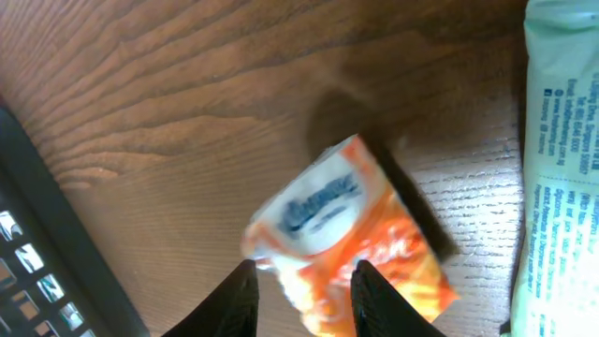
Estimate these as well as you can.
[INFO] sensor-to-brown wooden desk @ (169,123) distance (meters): 0.18
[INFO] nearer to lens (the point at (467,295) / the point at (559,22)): point at (559,22)
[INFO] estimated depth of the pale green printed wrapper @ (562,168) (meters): 0.07
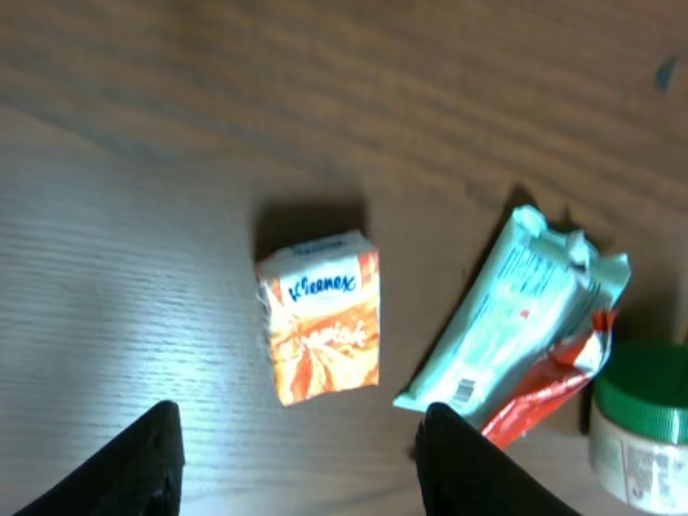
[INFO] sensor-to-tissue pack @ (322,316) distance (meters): 0.22
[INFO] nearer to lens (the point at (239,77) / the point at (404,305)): point at (239,77)
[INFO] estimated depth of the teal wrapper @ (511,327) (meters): 0.27
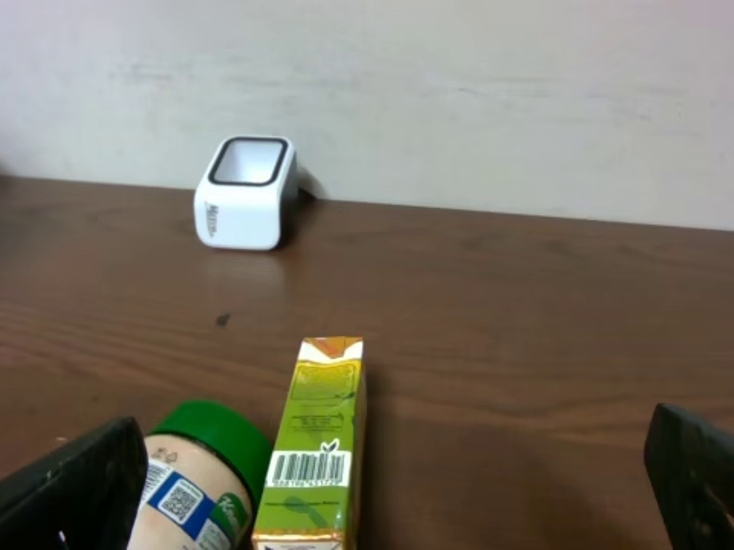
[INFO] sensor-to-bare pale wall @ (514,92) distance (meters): 0.51
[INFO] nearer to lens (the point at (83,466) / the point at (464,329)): point at (83,466)
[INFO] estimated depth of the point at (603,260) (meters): 0.49
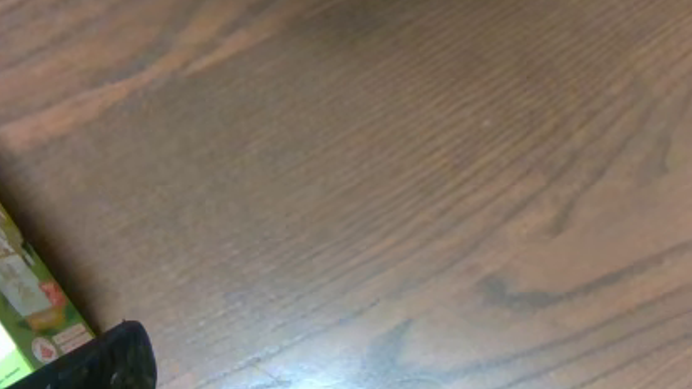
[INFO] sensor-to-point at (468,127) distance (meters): 0.31
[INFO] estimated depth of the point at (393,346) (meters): 0.31
